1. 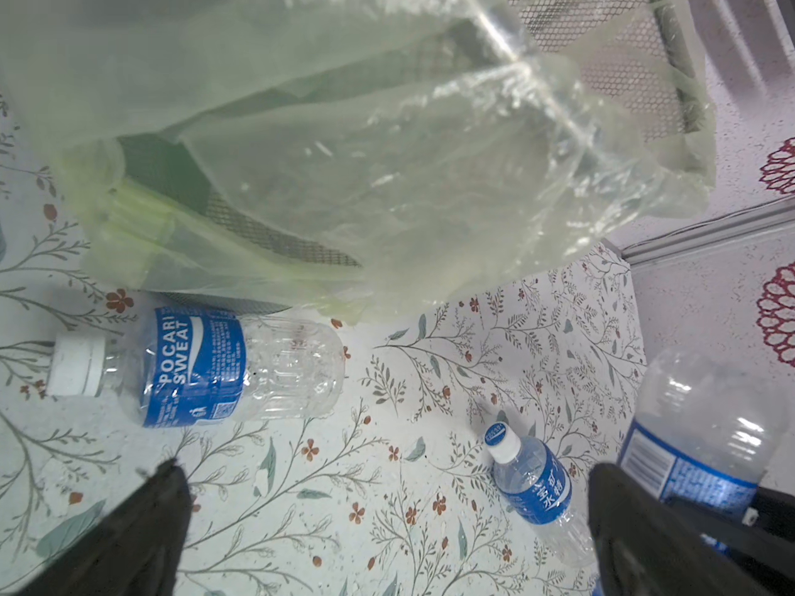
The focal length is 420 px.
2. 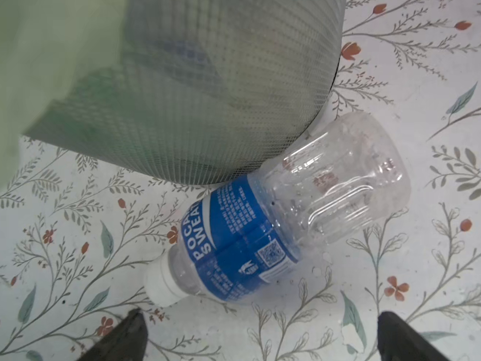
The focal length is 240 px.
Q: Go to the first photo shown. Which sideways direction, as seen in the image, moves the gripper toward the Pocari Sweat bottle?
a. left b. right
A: a.
